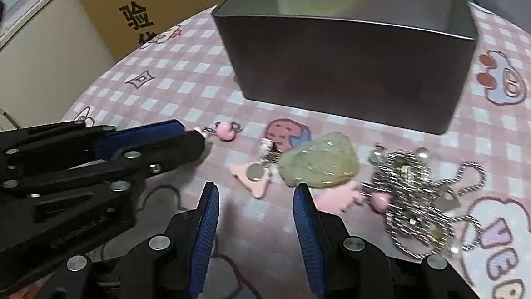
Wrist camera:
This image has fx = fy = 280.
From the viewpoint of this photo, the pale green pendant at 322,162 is 14.5 cm away.
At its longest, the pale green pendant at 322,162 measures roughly 4.2 cm.
